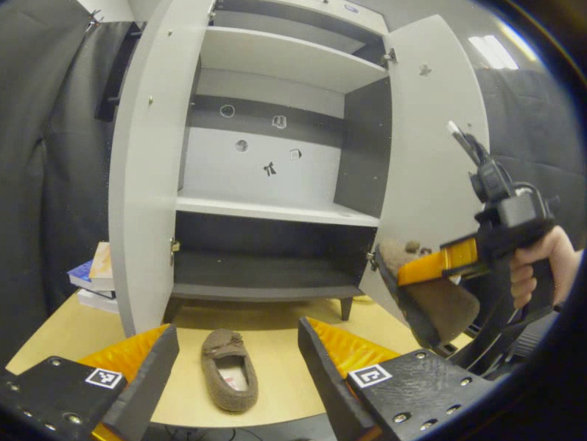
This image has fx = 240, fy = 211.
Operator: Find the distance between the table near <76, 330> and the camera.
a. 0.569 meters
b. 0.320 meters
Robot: b. 0.320 meters
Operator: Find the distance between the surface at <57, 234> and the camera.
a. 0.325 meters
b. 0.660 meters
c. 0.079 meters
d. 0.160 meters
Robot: b. 0.660 meters
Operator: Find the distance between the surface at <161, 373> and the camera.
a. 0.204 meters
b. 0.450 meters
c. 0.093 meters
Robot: c. 0.093 meters
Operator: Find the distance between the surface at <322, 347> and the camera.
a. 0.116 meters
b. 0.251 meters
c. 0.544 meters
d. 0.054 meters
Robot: a. 0.116 meters
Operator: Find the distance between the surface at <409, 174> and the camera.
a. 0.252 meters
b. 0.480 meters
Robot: b. 0.480 meters
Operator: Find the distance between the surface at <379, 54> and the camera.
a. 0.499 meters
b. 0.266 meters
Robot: a. 0.499 meters
